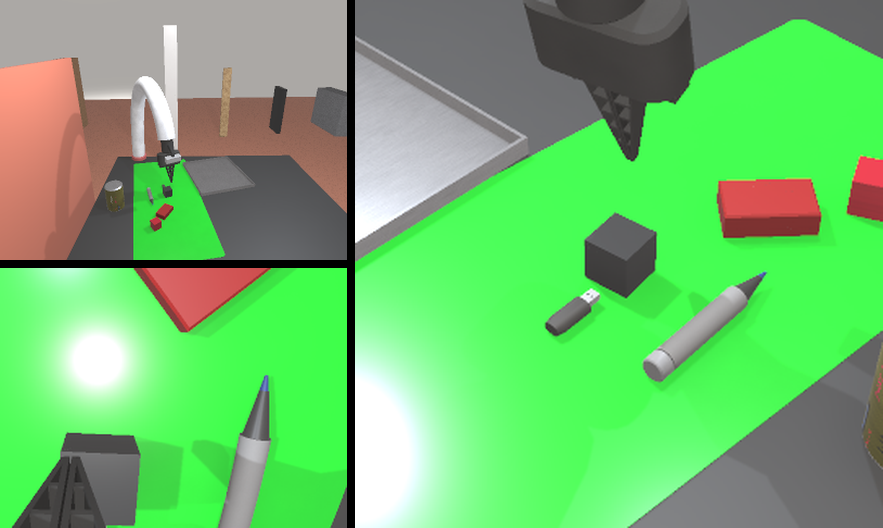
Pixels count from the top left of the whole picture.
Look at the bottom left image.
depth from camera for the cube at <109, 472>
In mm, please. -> 176 millimeters, roughly.
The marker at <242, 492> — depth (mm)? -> 210 millimeters.
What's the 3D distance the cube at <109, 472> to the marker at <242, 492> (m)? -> Roughly 0.075 meters.
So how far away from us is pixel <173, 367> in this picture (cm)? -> It's about 20.9 centimeters away.
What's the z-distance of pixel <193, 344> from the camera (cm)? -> I'd say 21.0 centimeters.
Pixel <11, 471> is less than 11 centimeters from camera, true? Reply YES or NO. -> NO
